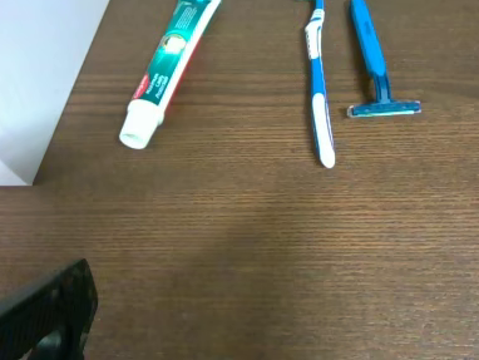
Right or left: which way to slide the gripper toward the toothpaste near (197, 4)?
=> Left
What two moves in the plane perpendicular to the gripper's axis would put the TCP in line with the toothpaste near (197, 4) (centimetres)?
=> Left 7.2cm / up 3.2cm
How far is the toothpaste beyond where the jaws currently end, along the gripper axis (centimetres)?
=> 25.0cm
